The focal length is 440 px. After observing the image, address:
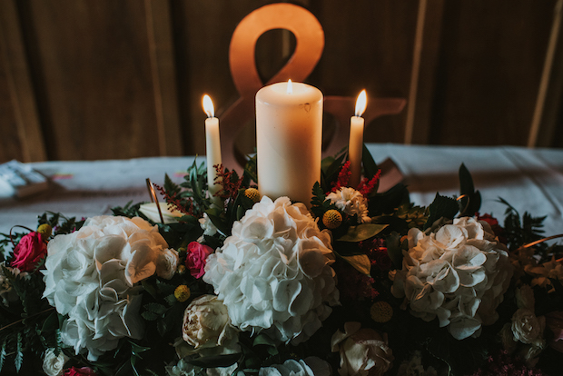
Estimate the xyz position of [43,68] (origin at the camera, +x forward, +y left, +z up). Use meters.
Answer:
(1.95, 1.07, 0.53)

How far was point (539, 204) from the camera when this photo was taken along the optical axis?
3.43 feet

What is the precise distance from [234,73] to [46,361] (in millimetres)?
697

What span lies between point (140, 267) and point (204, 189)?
14 centimetres

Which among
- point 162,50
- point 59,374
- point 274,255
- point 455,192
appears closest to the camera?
point 274,255

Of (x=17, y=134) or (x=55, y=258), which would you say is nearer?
(x=55, y=258)

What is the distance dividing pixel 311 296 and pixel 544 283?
0.34m

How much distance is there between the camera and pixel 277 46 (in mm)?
1865

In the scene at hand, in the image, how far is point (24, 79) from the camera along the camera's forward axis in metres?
1.92

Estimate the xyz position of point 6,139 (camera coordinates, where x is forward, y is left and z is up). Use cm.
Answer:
(207, 130, 23)

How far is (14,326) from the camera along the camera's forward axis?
0.54m

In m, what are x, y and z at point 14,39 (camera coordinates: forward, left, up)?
(1.84, 1.13, 0.63)

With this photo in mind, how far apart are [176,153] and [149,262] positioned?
1.64m

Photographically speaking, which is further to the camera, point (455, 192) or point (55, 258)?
point (455, 192)

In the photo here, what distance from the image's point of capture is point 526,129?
6.81ft

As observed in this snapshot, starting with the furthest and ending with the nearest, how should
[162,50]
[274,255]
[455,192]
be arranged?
[162,50] → [455,192] → [274,255]

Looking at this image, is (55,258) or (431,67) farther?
(431,67)

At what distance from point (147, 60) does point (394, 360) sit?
1762mm

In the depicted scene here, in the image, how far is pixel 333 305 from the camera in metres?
0.48

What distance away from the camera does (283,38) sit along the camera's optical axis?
182 centimetres

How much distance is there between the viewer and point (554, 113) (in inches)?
79.1

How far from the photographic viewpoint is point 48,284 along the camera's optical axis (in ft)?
1.61

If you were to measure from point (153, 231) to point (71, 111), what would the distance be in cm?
175
